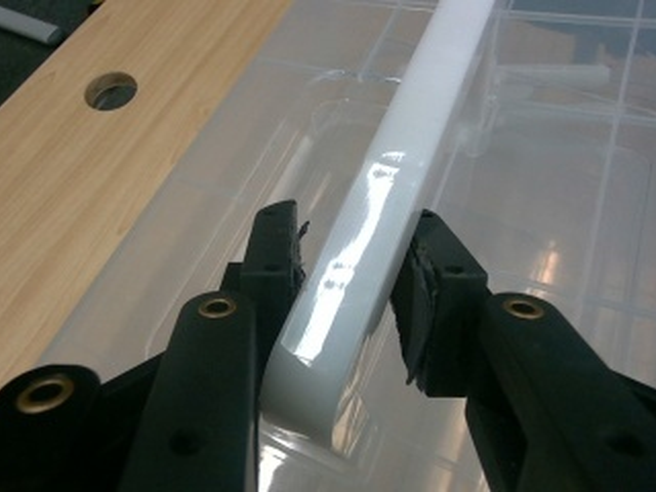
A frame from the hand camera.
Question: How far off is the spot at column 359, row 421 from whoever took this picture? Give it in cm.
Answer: 28.9

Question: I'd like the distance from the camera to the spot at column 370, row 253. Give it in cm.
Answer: 9.0

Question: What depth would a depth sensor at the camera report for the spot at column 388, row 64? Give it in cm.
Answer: 42.9

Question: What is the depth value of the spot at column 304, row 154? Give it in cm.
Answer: 38.1

